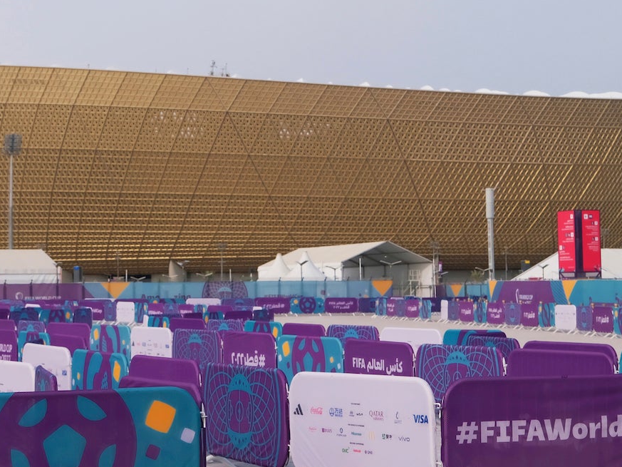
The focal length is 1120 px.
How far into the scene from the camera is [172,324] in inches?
985

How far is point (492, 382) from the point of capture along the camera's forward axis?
8.52m

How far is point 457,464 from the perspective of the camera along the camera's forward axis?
8.44 meters

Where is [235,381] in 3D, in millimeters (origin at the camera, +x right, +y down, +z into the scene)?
(-683, 1340, 10072)

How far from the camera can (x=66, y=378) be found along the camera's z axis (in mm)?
12594

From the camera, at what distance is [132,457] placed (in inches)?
318

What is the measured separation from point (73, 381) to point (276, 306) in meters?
45.4

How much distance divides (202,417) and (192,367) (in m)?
2.16

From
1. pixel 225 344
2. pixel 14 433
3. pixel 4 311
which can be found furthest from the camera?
pixel 4 311

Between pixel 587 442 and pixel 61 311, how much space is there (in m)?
28.0

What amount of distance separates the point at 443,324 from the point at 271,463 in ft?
117

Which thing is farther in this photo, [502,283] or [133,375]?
[502,283]

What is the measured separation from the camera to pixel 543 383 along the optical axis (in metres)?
8.68

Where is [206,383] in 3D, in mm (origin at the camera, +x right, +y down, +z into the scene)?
(-990, 1422, 10518)

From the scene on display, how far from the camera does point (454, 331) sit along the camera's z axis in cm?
1662

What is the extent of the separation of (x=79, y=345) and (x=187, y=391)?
8639 millimetres

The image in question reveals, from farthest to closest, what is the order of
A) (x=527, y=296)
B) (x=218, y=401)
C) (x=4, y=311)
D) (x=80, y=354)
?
(x=527, y=296), (x=4, y=311), (x=80, y=354), (x=218, y=401)

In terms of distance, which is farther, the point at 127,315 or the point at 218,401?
the point at 127,315

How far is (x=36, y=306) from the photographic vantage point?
40536mm

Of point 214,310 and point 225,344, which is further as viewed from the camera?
point 214,310

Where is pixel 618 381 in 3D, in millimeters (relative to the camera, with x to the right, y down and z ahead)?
(2415, 1160, 8905)

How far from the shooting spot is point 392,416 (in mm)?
8674

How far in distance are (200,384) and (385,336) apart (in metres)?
7.48
